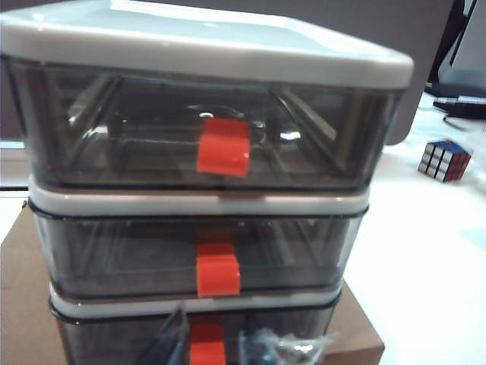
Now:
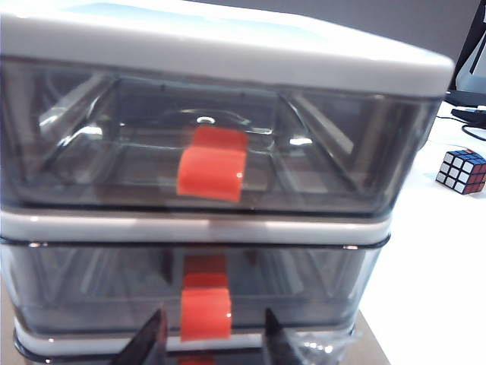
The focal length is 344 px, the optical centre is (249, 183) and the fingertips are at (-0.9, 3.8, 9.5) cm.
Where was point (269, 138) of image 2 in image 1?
[261, 131]
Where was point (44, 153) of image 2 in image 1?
[71, 144]
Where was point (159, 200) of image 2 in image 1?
[173, 180]
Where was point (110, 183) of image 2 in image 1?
[128, 167]
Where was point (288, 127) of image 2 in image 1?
[278, 120]
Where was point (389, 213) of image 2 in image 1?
[367, 187]
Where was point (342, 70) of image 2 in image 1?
[324, 69]
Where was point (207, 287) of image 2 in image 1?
[217, 253]
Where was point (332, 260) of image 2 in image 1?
[320, 230]
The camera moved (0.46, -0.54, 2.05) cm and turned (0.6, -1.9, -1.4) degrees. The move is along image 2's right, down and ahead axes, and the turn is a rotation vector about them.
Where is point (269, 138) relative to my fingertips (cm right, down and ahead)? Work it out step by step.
Match in image 1: (261, 131)
Lens distortion: small
With the camera's turn undone = (261, 131) rotated by (-0.6, 1.9, 1.4) degrees = (274, 135)
Shift in x = 274 - 269 = 5 px, too small to triangulate
Depth ≈ 10.1 cm
Right of the camera = (x - centre x) × depth / focal length = (269 - 249) × 10.1 / 344 = 0.6 cm
Down from the camera = (y - centre y) × depth / focal length = (138 - 183) × 10.1 / 344 = -1.3 cm
Offset = (right, down, depth) - fingertips = (0.6, -1.3, 10.1) - (-0.9, 3.8, 9.5) = (1.5, -5.1, 0.6) cm
Between the fingers? no
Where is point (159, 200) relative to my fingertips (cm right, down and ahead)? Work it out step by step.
Match in image 1: (173, 180)
Lens distortion: small
With the camera's turn undone = (173, 180) rotated by (-0.6, 1.9, 1.4) degrees = (185, 182)
Shift in x = 185 - 159 = 26 px
Pixels from centre = 185 - 249 = -64 px
Depth = (focal length × move right - pixels from centre × move ahead) / shift = (344 × 0.46 - (-64) × 2.05) / 26 = (158.24 - (-131.2)) / 26 = 289.44 / 26 = 11.1 cm
Right of the camera = (x - centre x) × depth / focal length = (159 - 249) × 11.1 / 344 = -2.9 cm
Down from the camera = (y - centre y) × depth / focal length = (200 - 183) × 11.1 / 344 = 0.5 cm
Offset = (right, down, depth) - fingertips = (-2.9, 0.5, 11.1) - (-0.9, 3.8, 9.5) = (-2.0, -3.3, 1.6) cm
Between the fingers? no
